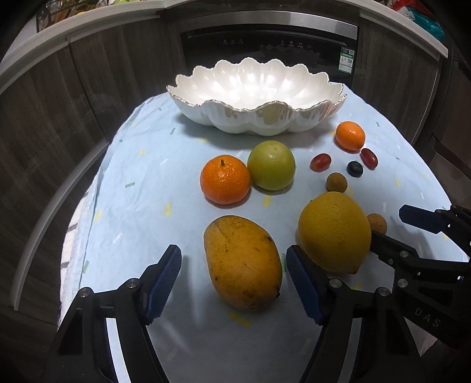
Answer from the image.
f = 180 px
<question>If the image were mirrored left-to-right, which side would the mango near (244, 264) be on relative to the dark blueberry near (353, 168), left or right?
(a) left
(b) right</question>
<answer>b</answer>
<question>If the camera image is displayed rotated a half-turn, which side, right or left, would the mango be on relative to the dark blueberry?
(a) left
(b) right</question>
<answer>b</answer>
<question>Suppose the image is a map with north at the bottom. Is the dark blueberry north of the mango?
(a) no
(b) yes</question>
<answer>a</answer>
